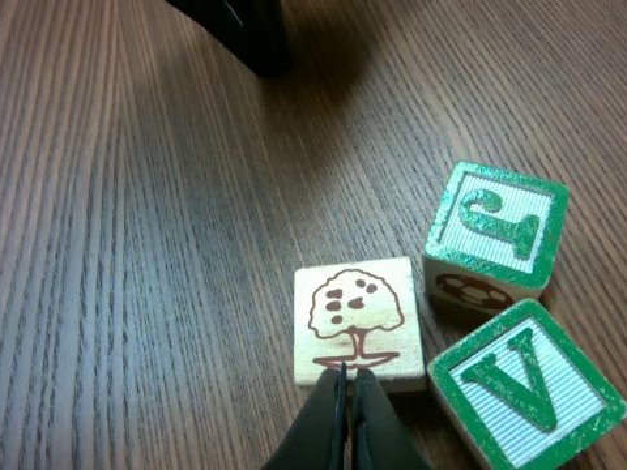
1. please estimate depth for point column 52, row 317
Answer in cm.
Point column 52, row 317 sits about 16.2 cm away.
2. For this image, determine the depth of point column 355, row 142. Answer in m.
Depth: 0.159 m.
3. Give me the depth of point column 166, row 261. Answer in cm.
15.9 cm from the camera.
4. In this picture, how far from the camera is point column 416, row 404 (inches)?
Estimated at 4.6 in.
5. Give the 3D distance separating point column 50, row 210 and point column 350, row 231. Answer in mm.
Somewhere around 130 mm.
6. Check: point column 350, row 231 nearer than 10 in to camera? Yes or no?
Yes
